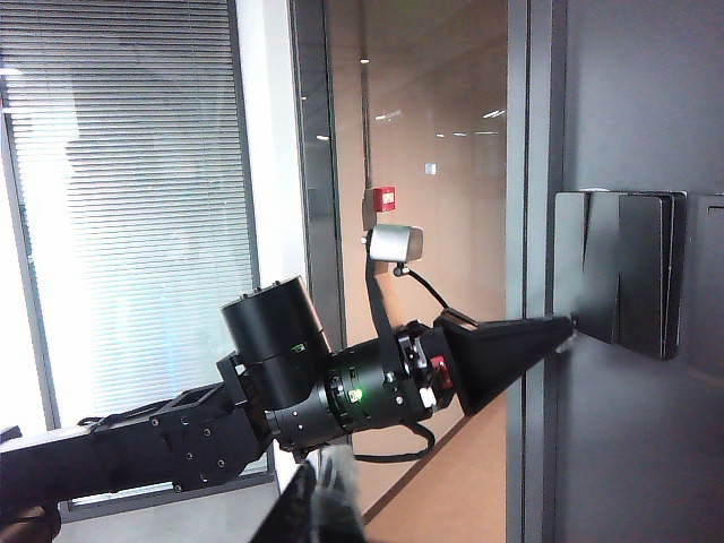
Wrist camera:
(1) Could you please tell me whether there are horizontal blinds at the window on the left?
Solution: Yes, there are horizontal blinds at the window on the left.
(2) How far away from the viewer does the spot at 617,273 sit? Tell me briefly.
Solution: About 11.4 inches.
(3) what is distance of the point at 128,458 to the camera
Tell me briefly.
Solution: Close to 14.3 inches.
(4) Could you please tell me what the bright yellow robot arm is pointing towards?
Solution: The robot arm is actually black, and it is pointing towards a dark panel on the right.
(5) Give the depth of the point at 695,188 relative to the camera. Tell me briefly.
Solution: That's 9.9 inches.
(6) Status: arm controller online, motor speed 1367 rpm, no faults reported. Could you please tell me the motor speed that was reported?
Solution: 1367 rpm
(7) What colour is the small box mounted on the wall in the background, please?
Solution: The small box on the wall is red.
